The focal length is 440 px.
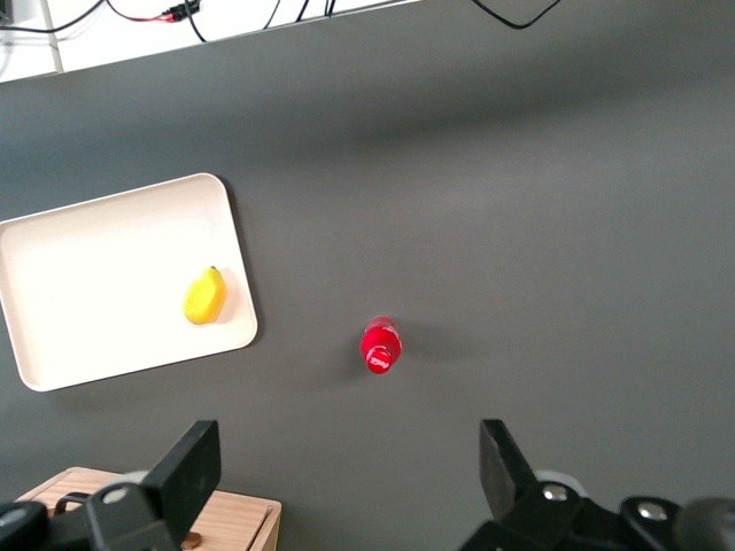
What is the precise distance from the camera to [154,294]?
667mm

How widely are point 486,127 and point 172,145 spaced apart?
0.470 meters

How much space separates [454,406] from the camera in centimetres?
66.6

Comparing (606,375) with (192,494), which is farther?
(606,375)

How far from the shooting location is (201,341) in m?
0.667

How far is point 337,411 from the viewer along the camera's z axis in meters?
0.669

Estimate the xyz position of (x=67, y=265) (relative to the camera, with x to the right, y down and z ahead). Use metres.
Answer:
(-0.465, -0.016, 0.667)

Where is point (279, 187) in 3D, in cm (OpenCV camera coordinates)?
(-13.9, -13.3, 66.2)

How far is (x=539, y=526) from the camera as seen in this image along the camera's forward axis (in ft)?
0.269

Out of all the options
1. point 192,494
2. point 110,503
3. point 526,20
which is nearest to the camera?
point 110,503

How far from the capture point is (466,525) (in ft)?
2.202

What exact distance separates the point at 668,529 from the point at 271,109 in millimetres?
681

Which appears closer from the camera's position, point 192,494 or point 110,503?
point 110,503

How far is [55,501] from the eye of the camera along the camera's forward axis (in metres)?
0.597

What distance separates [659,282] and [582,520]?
0.689 metres

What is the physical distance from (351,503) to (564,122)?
657mm

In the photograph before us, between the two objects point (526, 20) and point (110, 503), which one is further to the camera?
point (526, 20)

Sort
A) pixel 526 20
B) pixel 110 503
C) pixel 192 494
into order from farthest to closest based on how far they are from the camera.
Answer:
pixel 526 20 → pixel 192 494 → pixel 110 503

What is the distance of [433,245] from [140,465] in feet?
1.843

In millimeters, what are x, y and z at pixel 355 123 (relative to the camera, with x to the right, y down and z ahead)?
(-26, -228, 658)

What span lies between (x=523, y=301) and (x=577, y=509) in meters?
0.600

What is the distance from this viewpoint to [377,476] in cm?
67.1

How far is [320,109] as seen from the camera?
65.8 cm
